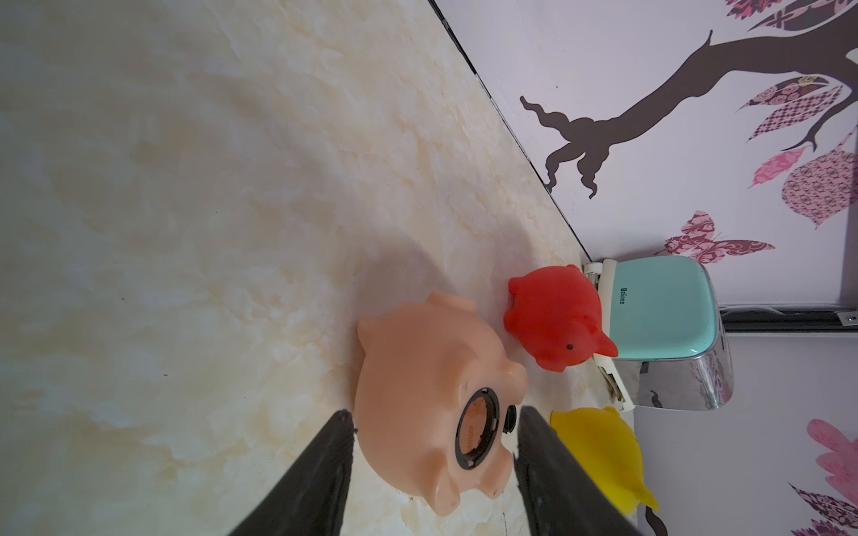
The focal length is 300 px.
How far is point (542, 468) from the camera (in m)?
0.07
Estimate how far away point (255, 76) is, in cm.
20.9
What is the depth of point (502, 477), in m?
0.19
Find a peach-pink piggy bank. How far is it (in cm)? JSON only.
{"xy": [439, 384], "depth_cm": 16.0}
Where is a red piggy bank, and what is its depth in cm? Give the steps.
Pixel: (552, 319)
Edges: (513, 335), (600, 304)
Apparent size = sqrt((600 - 513)^2 + (335 - 304)^2) = 92 px
True size: about 10.3 cm
Distance from the camera = focal length * true size / apparent size = 300 * 10.3 / 92 = 33.6 cm
